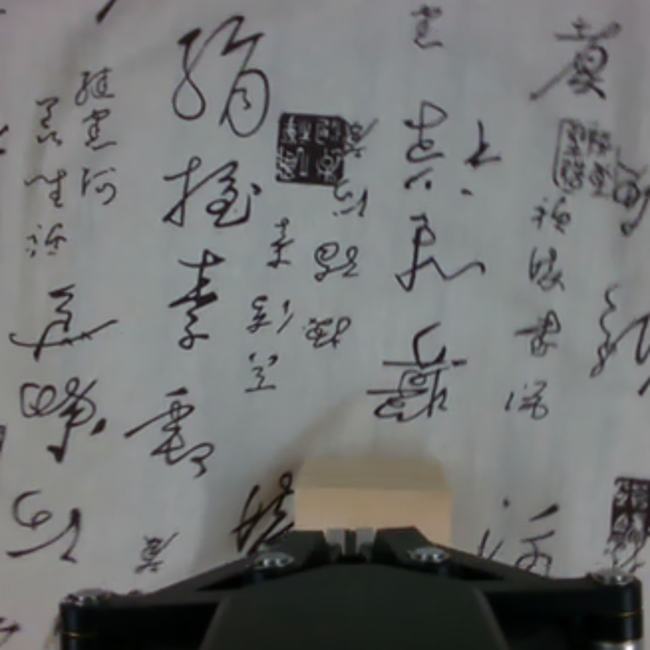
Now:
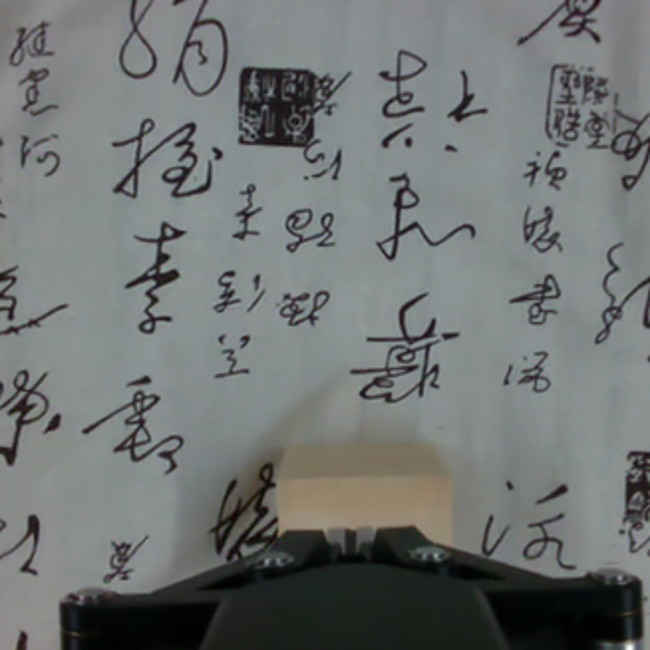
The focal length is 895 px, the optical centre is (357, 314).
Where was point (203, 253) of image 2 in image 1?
[240, 278]
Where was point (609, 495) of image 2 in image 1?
[596, 517]
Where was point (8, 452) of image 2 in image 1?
[58, 450]
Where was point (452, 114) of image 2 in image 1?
[468, 160]
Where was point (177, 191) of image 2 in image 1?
[219, 222]
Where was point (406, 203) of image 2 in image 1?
[424, 240]
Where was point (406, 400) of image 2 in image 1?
[416, 420]
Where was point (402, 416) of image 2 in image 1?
[412, 434]
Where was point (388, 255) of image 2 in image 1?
[406, 287]
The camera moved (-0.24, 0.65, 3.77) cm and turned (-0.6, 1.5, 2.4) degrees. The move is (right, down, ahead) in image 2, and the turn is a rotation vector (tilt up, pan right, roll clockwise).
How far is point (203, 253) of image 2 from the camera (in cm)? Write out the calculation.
Match in image 1: (240, 278)
Lens distortion: small
With the camera's turn undone = (240, 278) rotated by (0.6, -1.5, -2.4) degrees = (214, 274)
Parallax in y = 274 - 253 = 21 px
Pixels from centre = 274 - 314 = -40 px
Depth = (focal length × move down - pixels from centre × move ahead) / parallax = (895 × 0.65 - (-40) × 3.77) / 21 = (581.75 - (-150.8)) / 21 = 732.55 / 21 = 34.9 cm
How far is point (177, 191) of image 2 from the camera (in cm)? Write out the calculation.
Match in image 1: (219, 222)
Lens distortion: small
With the camera's turn undone = (219, 222) rotated by (0.6, -1.5, -2.4) degrees = (191, 218)
Parallax in y = 218 - 191 = 27 px
Pixels from centre = 218 - 314 = -96 px
Depth = (focal length × move down - pixels from centre × move ahead) / parallax = (895 × 0.65 - (-96) × 3.77) / 27 = (581.75 - (-361.92)) / 27 = 943.67 / 27 = 35.0 cm
